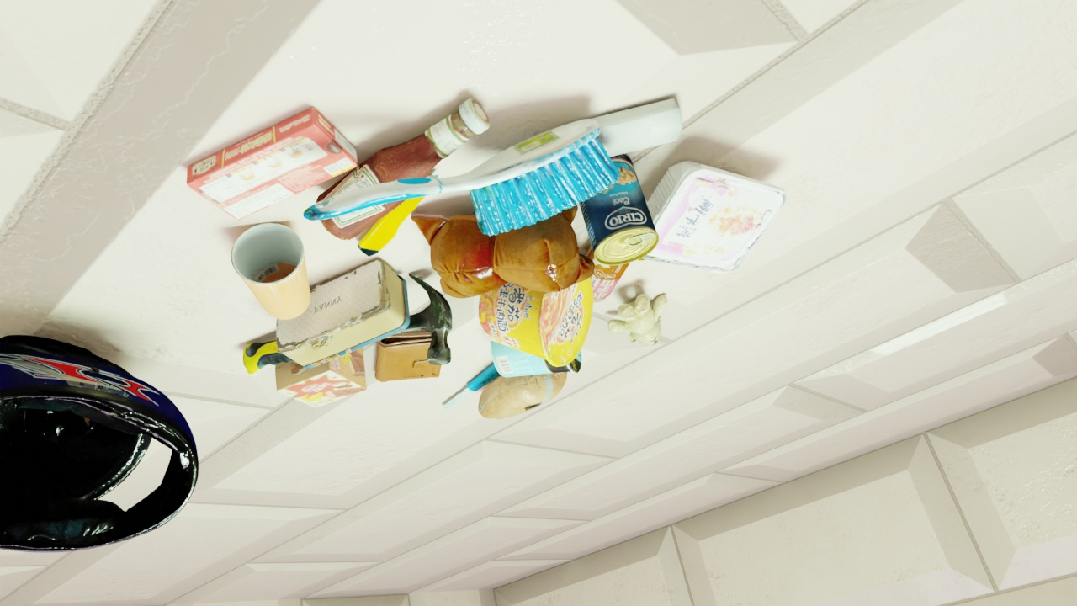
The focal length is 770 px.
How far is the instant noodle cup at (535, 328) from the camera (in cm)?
102.5
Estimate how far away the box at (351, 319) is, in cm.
99.5
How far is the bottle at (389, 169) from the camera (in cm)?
79.5
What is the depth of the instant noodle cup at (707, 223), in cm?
96.0
